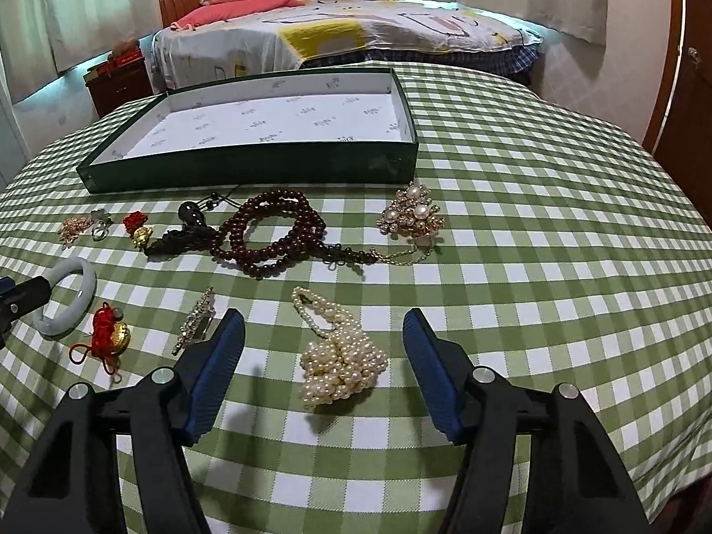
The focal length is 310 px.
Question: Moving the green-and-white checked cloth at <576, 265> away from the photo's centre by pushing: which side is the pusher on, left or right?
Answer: Left

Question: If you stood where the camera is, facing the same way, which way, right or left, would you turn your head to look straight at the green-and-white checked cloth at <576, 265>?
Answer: Right

